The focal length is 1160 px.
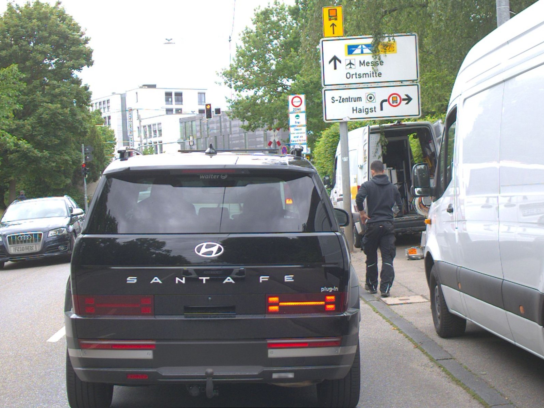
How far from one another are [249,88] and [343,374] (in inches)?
2238

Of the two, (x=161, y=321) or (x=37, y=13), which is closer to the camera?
(x=161, y=321)

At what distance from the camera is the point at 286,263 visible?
22.1 feet

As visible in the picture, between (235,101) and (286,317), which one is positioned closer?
(286,317)

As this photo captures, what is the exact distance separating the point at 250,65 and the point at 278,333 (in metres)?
57.2

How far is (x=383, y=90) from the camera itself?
945 inches

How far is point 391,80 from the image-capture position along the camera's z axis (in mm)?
23959

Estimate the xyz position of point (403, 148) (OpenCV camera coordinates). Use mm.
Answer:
(3053, -1275, 27030)

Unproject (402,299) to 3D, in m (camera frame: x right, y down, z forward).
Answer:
(1.67, 1.21, 14.91)

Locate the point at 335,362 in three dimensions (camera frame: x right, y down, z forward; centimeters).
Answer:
(37, 91, 676)

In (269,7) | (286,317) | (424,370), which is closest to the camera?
(286,317)

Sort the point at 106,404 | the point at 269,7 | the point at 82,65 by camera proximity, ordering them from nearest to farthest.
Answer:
1. the point at 106,404
2. the point at 82,65
3. the point at 269,7

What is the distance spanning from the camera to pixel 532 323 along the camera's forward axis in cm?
726

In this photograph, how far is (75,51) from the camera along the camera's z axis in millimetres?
60455

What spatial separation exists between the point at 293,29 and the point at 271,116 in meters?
5.39

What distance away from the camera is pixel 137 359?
6.69 metres

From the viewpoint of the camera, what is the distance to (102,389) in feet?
22.6

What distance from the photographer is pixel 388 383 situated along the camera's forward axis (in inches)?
351

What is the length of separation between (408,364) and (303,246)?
3505mm

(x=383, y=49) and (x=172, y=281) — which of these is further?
(x=383, y=49)

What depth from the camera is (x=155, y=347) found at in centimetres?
669

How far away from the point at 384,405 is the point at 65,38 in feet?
176

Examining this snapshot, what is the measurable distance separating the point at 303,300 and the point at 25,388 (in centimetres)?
291
